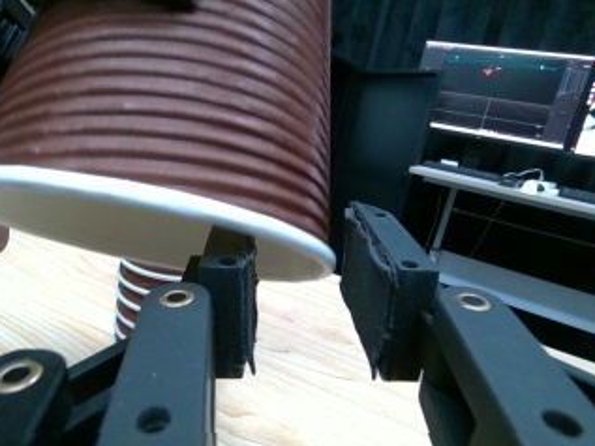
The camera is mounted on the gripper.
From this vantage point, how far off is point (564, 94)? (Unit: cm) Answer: 161.5 cm
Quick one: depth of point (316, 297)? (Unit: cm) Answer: 52.8 cm
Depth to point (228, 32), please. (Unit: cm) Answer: 8.8 cm
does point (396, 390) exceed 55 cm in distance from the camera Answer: no
